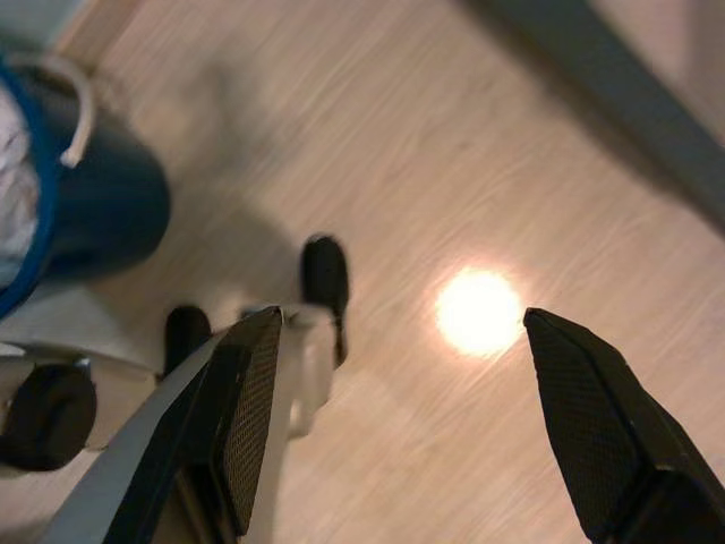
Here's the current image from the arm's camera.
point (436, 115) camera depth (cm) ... 64.6
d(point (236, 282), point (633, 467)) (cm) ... 65.6
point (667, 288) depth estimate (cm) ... 62.9
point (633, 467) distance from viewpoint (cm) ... 6.8
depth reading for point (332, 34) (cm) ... 66.0
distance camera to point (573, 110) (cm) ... 63.0
